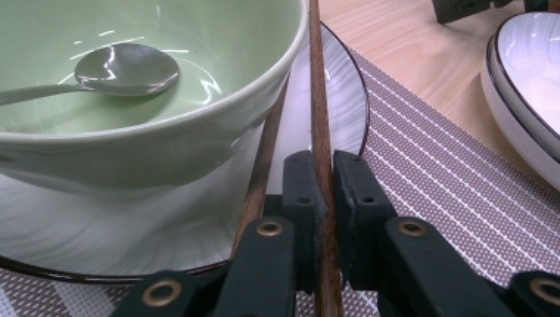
Checking: how far is the green bowl seen at <174, 126> from my camera right now in centimeters?
Answer:
7.2cm
Roughly how much farther back than the spoon seen at <123, 68> is the point at <289, 112> in centimeters?
Answer:
2.9cm
distance from camera to the point at <215, 25> in centimeters?
Answer:
15.3cm
Which has the larger distance to the camera, the point at <220, 58> or the point at <308, 311>?
Answer:
the point at <220, 58>
Please compare the point at <348, 214> and the point at <414, 173> and say which is nearer to the camera.
Answer:
the point at <348, 214>
